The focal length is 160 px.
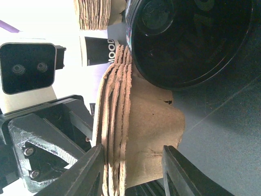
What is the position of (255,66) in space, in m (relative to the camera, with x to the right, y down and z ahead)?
(0.094, -0.024, 0.118)

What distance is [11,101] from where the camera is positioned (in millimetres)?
137

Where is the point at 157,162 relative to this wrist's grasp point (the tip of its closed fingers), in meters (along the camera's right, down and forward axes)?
(0.017, 0.011, 0.015)

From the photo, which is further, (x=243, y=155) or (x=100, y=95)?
(x=243, y=155)

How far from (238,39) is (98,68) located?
0.564 metres

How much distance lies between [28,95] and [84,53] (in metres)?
0.289

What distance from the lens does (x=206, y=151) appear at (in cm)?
17.4

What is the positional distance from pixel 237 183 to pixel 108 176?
122mm

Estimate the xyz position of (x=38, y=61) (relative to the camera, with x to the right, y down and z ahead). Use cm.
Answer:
(-7.2, -3.0, 12.5)

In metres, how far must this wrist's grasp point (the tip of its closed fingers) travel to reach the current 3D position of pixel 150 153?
0.018

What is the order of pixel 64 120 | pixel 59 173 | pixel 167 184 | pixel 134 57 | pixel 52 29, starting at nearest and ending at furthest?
pixel 167 184 < pixel 134 57 < pixel 59 173 < pixel 64 120 < pixel 52 29

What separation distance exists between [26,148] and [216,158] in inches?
6.82

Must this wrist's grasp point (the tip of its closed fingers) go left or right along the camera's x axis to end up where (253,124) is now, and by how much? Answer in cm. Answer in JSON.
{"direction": "right", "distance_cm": 9.5}

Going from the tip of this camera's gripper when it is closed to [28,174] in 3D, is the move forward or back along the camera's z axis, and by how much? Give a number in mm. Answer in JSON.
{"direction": "forward", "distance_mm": 26}

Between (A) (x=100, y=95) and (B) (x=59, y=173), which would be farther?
(B) (x=59, y=173)

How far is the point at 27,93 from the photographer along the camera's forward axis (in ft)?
0.477

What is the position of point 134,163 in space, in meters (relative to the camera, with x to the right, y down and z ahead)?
(0.004, 0.043, 0.106)

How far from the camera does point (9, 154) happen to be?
0.414 ft

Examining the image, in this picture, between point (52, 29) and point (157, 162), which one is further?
point (52, 29)

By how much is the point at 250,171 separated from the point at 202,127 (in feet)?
0.188

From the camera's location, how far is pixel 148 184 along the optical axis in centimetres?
34.0

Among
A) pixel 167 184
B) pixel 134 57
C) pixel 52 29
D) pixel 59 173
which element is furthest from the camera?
pixel 52 29

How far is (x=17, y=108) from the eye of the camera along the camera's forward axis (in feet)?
0.462

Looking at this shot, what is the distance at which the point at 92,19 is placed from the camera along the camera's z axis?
0.349 metres

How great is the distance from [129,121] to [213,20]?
118mm

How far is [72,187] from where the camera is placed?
0.053 m

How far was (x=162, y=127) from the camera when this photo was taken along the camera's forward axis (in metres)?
0.108
